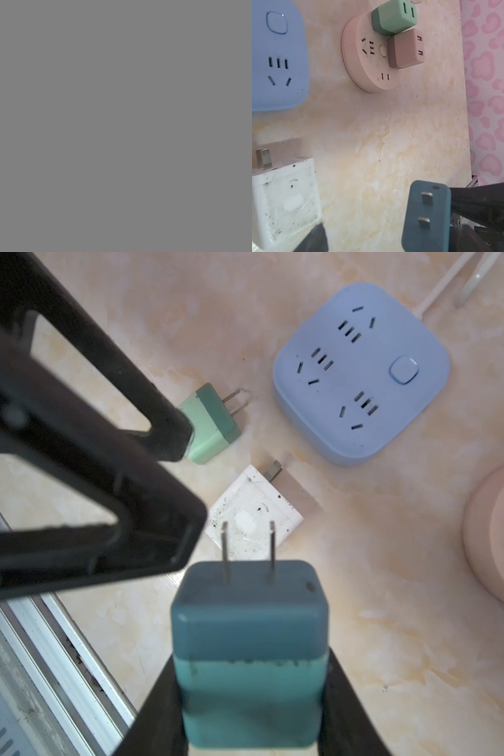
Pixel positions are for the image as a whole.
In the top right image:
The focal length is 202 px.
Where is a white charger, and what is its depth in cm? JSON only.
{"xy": [281, 200], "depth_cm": 16.5}
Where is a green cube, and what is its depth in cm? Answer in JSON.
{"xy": [392, 19], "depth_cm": 24.7}
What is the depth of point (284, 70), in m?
0.172
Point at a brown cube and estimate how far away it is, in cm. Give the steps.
Pixel: (404, 48)
Edge pixels: (388, 51), (424, 46)
Span in pixels = sqrt((424 - 388)^2 + (51 - 46)^2) = 36 px
True span: about 5.0 cm
Depth = focal length * true span / span in pixels = 202 * 5.0 / 36 = 28.1 cm
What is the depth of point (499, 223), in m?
0.164
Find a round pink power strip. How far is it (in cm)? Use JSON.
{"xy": [372, 66], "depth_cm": 26.1}
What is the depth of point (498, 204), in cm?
13.5
